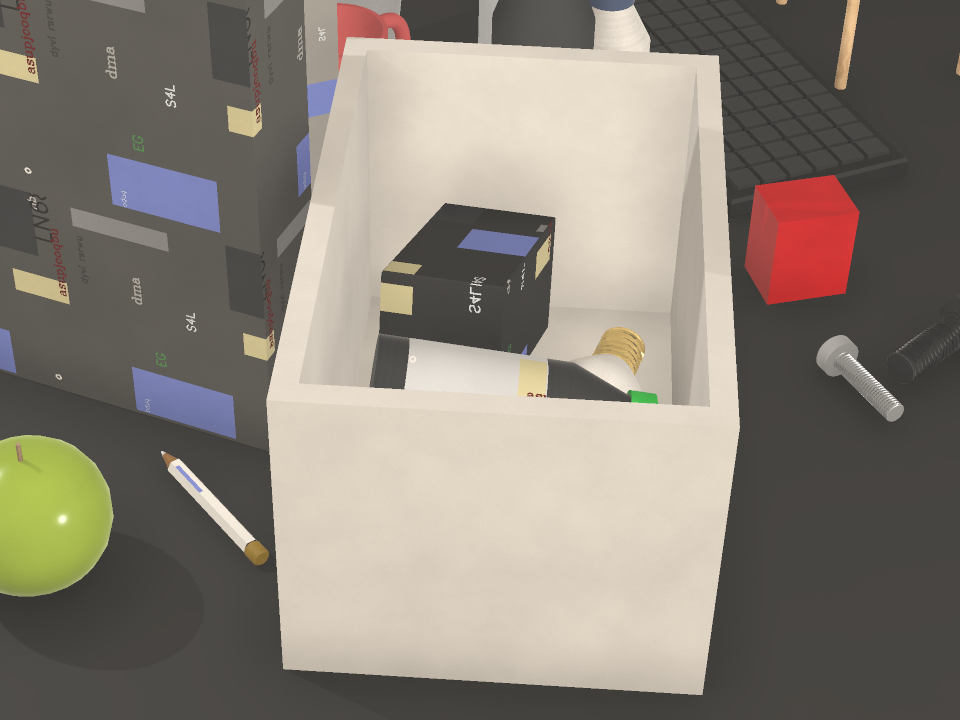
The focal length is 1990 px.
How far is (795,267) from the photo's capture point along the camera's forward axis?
116.6 centimetres

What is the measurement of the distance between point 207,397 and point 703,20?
0.522m

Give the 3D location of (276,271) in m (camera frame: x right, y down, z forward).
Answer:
(-0.103, -0.045, 1.009)

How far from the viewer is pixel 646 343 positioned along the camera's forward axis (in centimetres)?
114.4

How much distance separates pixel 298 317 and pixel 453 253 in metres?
0.171

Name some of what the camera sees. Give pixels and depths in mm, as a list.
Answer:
- bolt [846,365]: 1113 mm
- box [472,280]: 1004 mm

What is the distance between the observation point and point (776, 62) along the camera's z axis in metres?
1.357

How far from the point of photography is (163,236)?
3.290 feet

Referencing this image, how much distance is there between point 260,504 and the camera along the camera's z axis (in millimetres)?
1040

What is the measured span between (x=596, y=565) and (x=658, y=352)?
266 mm

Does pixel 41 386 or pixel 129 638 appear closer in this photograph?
pixel 129 638

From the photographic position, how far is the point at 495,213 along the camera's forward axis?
1107 millimetres

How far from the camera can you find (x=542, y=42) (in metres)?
1.134

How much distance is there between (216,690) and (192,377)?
0.620ft

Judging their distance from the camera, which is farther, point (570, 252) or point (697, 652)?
point (570, 252)

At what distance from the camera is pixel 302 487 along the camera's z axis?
0.876m

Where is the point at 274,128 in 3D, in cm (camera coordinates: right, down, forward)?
(-9.9, -11.1, 96.1)

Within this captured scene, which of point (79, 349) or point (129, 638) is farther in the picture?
point (79, 349)
